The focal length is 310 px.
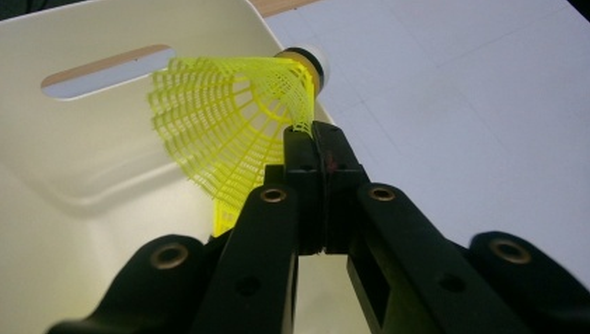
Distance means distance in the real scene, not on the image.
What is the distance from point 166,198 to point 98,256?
68 mm

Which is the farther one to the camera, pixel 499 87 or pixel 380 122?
pixel 499 87

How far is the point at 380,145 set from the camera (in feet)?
1.076

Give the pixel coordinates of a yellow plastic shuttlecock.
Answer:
[229,118]

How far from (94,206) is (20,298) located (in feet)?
0.280

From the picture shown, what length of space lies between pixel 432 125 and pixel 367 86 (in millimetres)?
86

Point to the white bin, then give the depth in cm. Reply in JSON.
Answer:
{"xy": [81, 160], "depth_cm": 24.6}

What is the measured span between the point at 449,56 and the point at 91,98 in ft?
1.303

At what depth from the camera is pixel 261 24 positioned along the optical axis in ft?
0.574

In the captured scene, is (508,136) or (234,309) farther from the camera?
(508,136)

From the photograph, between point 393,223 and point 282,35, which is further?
point 282,35

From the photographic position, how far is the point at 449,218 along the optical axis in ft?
1.010

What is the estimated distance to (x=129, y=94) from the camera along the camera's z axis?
22.3 centimetres

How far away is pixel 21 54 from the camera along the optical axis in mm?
165

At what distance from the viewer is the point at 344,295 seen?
0.263 metres

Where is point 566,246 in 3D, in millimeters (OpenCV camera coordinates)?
(283, 83, 315)

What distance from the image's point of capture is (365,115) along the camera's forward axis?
34.0 cm

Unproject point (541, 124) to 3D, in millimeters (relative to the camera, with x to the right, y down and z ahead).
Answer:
(303, -52, 371)

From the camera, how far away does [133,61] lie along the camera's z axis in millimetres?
323
